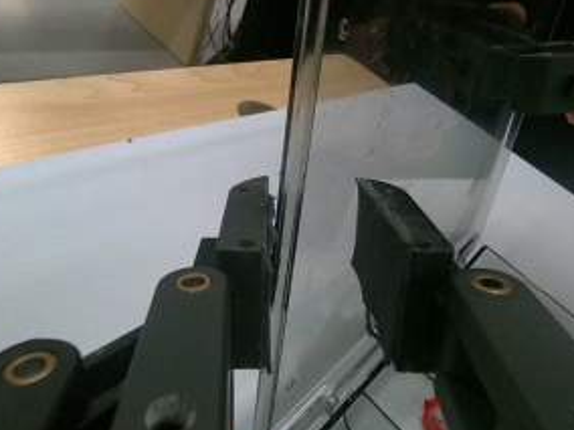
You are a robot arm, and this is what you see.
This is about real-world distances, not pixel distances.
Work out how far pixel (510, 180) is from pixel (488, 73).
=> As the crow flies, pixel (510, 180) to pixel (488, 73) is 28.5cm.
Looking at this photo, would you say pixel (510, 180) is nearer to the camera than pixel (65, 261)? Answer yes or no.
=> no
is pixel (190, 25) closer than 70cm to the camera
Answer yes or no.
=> no
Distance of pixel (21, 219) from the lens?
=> Looking through the camera, pixel (21, 219) is about 19.5cm away.
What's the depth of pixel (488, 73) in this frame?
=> The picture puts pixel (488, 73) at a depth of 18.5cm.
